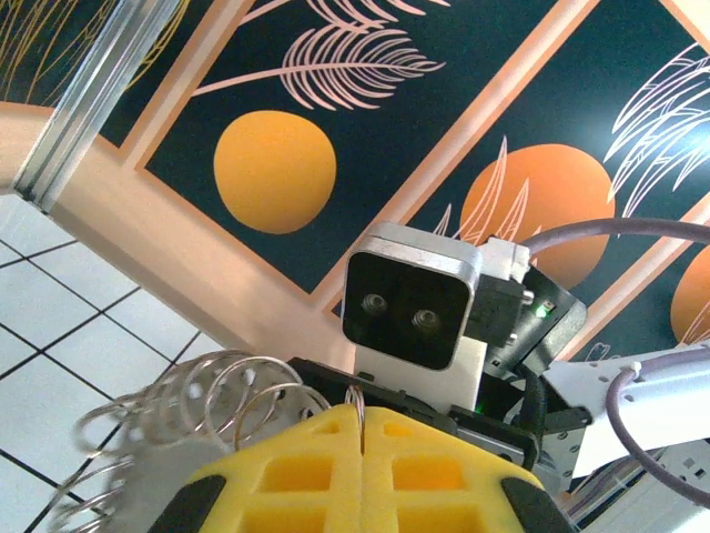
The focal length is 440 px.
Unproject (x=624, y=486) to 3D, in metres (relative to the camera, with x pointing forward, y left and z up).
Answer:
(0.710, -0.444, -0.356)

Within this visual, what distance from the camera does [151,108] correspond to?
615mm

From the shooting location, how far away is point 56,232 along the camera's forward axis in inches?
22.12

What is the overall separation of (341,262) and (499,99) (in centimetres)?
32.2

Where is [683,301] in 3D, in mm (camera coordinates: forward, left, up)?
(678, -517, -51)

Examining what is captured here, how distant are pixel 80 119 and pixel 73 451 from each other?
0.452 metres

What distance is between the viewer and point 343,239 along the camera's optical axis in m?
0.663

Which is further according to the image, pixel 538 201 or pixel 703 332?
pixel 703 332

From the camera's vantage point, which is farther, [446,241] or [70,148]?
[70,148]

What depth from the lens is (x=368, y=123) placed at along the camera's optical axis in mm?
615

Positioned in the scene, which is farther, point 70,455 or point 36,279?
point 36,279

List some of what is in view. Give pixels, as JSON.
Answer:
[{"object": "keyring", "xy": [211, 398]}]

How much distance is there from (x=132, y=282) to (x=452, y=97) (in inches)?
19.83

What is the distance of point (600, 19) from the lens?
57.0 cm

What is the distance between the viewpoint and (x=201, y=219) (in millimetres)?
657

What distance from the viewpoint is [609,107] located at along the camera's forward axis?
0.600 meters

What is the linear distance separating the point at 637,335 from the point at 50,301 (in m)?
0.815

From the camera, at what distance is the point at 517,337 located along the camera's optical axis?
0.730ft
